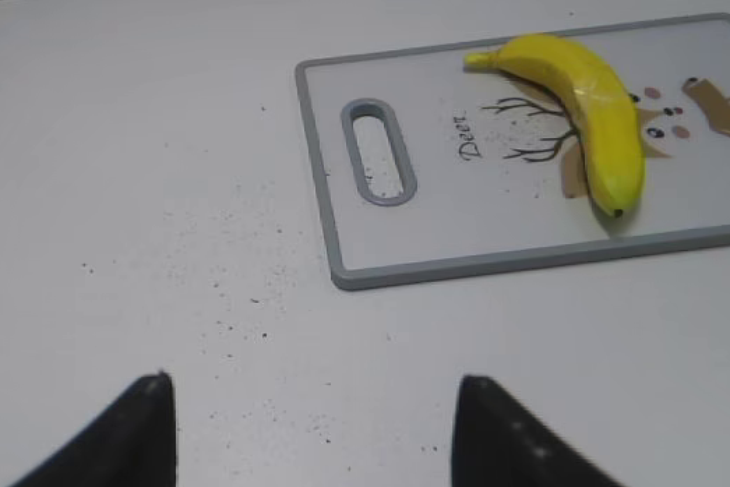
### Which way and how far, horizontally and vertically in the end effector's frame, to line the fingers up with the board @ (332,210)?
1.7 centimetres to the right, then 6.4 centimetres down.

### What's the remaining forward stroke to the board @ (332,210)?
About 33.0 centimetres.

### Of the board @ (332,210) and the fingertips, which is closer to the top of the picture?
The board @ (332,210).

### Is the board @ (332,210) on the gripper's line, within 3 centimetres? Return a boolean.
False

